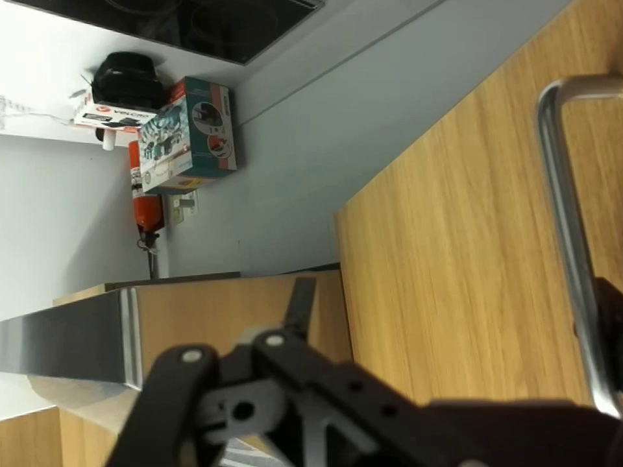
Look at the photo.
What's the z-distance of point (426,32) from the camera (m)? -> 0.89
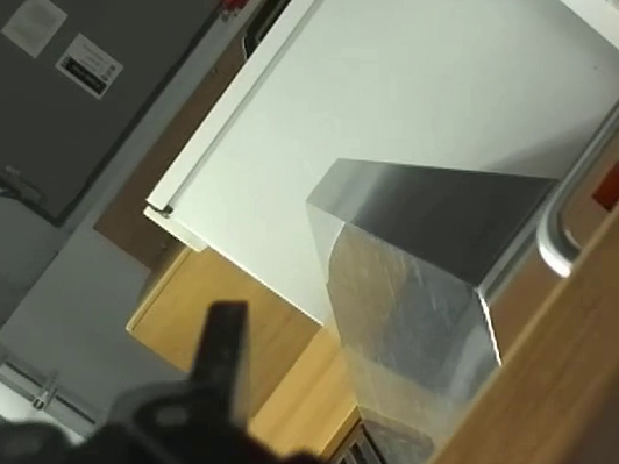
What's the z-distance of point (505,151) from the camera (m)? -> 1.75
